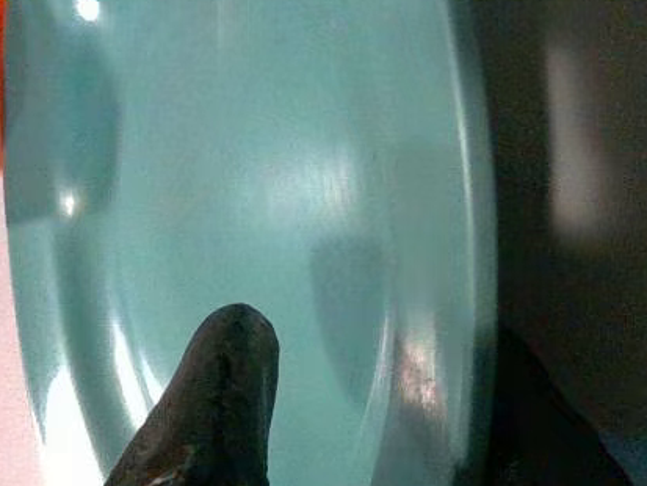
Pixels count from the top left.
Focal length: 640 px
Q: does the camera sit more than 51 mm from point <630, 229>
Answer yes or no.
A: yes
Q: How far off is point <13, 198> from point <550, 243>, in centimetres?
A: around 19.2 cm
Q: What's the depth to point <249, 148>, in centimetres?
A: around 13.8 cm
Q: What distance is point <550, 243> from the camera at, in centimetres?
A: around 9.2 cm
